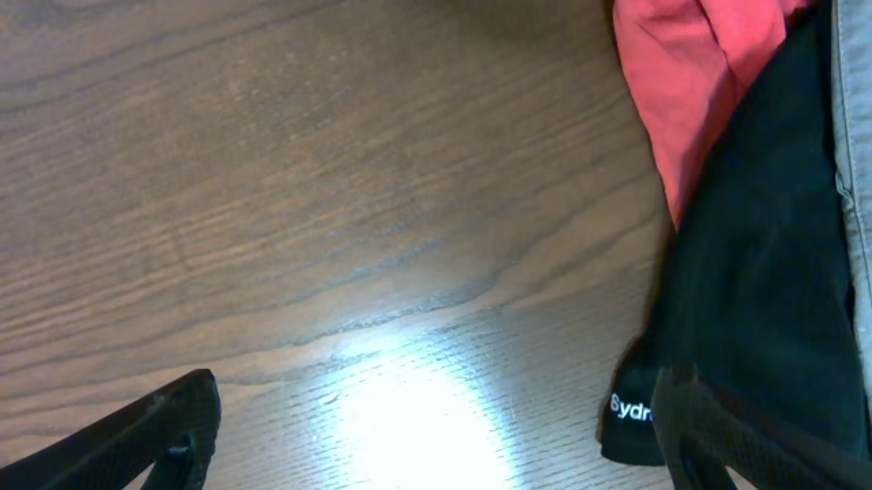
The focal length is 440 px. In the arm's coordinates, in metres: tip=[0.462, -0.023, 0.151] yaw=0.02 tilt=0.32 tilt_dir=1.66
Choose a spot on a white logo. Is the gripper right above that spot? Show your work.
White logo: at (636, 410)
Where the gripper would land: (440, 274)
Error right in the picture ≈ 0.113 m
Error up in the picture ≈ -0.076 m
Picture right, in the arm's axes = (cos(yaw), sin(yaw)) = (cos(0.02), sin(0.02)) = (1.000, 0.020)
Picture up, in the arm's axes = (-sin(yaw), cos(yaw)) = (-0.020, 1.000)
Move = error right · picture right + error up · picture up = 0.113 · (1.000, 0.020) + (-0.076) · (-0.020, 1.000) = (0.115, -0.074) m
New position = tip + move = (0.462, -0.023) + (0.115, -0.074) = (0.577, -0.097) m
Distance to move = √(0.115² + (-0.074)²) = 0.137 m
Lined up (within 0.02 m)? 0.137 ≥ 0.02, so no
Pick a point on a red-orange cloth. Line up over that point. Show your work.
Red-orange cloth: at (698, 45)
Where the gripper would land: (440, 274)
Error right in the picture ≈ 0.131 m
Error up in the picture ≈ 0.121 m
Picture right, in the arm's axes = (cos(yaw), sin(yaw)) = (cos(0.02), sin(0.02)) = (1.000, 0.020)
Picture up, in the arm's axes = (-sin(yaw), cos(yaw)) = (-0.020, 1.000)
Move = error right · picture right + error up · picture up = 0.131 · (1.000, 0.020) + 0.121 · (-0.020, 1.000) = (0.129, 0.124) m
New position = tip + move = (0.462, -0.023) + (0.129, 0.124) = (0.591, 0.101) m
Distance to move = √(0.129² + 0.124²) = 0.179 m
Lined up before moving (within 0.02 m)? 0.179 ≥ 0.02, so no
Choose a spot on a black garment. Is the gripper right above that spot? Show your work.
Black garment: at (752, 305)
Where the gripper would land: (440, 274)
Error right in the picture ≈ 0.166 m
Error up in the picture ≈ -0.012 m
Picture right, in the arm's axes = (cos(yaw), sin(yaw)) = (cos(0.02), sin(0.02)) = (1.000, 0.020)
Picture up, in the arm's axes = (-sin(yaw), cos(yaw)) = (-0.020, 1.000)
Move = error right · picture right + error up · picture up = 0.166 · (1.000, 0.020) + (-0.012) · (-0.020, 1.000) = (0.166, -0.009) m
New position = tip + move = (0.462, -0.023) + (0.166, -0.009) = (0.628, -0.032) m
Distance to move = √(0.166² + (-0.009)²) = 0.166 m
Lined up (within 0.02 m)? 0.166 ≥ 0.02, so no
